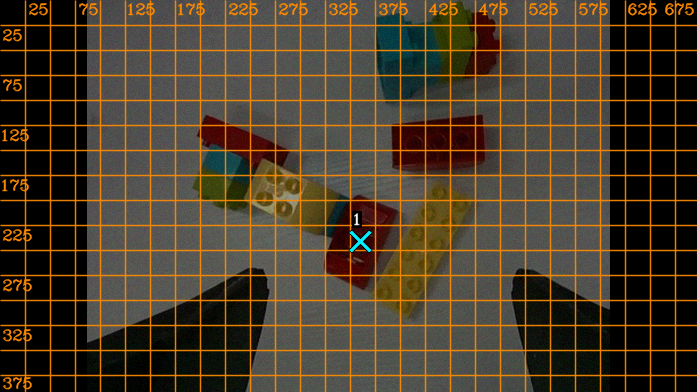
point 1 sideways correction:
0.8 inches left
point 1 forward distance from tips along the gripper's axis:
4.4 inches
